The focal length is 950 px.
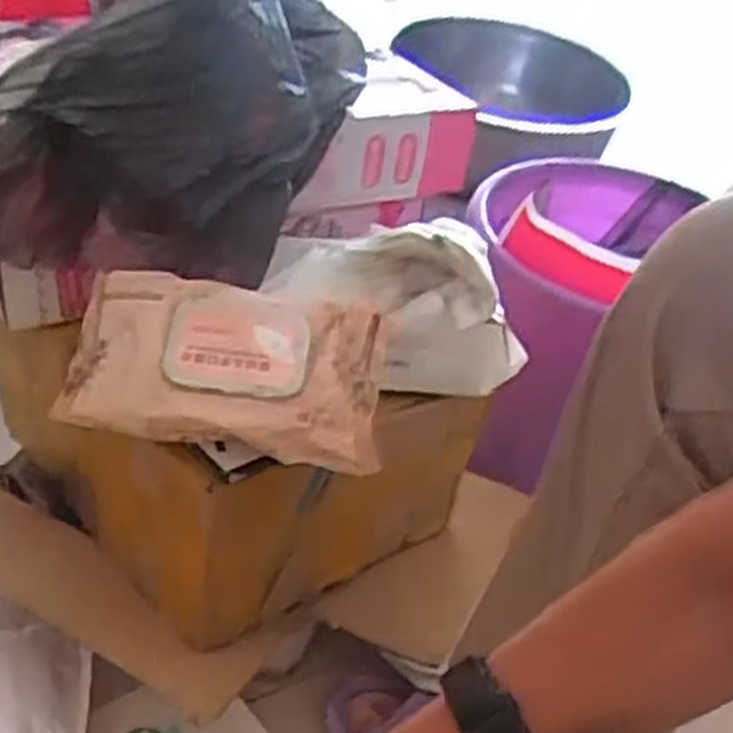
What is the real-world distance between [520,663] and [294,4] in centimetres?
46.4

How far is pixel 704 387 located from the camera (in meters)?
0.453

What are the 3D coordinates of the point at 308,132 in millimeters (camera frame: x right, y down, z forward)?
(-38, -136, 623)

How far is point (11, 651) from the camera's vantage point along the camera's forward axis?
67.4 cm

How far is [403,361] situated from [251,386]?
14.2 centimetres

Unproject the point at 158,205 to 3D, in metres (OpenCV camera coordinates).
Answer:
(-0.126, -0.092, 0.592)

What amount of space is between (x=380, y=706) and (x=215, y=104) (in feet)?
1.508

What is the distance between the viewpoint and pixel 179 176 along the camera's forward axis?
58.8cm

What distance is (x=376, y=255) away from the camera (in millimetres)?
619

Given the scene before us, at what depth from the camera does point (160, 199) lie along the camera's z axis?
0.593 metres

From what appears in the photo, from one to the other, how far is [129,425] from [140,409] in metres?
0.012

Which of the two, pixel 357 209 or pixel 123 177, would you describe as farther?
pixel 357 209

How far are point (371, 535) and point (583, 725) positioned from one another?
33.3 centimetres

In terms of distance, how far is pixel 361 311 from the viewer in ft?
1.933

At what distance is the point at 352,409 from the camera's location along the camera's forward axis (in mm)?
554

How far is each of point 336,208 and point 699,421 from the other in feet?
1.193

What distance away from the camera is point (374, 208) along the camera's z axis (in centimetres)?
76.2

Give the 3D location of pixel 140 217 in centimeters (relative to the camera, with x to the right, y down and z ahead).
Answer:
(-13.6, -8.5, 58.7)

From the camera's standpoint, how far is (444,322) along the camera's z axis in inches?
25.07
